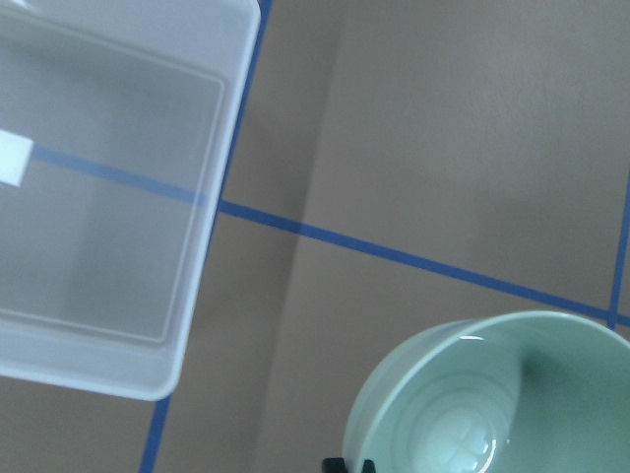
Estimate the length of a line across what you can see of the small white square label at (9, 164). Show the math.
Physical size: about 3.6 cm
Edges: (5, 182), (17, 135)
Size in pixels = sqrt((17 - 5)^2 + (182 - 135)^2) = 49 px
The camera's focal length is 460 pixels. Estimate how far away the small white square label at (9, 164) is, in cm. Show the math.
Depth = focal length * physical size / size in pixels = 460 * 3.6 / 49 = 33.8 cm
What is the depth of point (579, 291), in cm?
45.0
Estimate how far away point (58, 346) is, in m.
0.311
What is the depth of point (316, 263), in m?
0.387
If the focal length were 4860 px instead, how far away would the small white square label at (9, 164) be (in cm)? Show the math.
Depth = focal length * physical size / size in pixels = 4860 * 3.6 / 49 = 357.1 cm
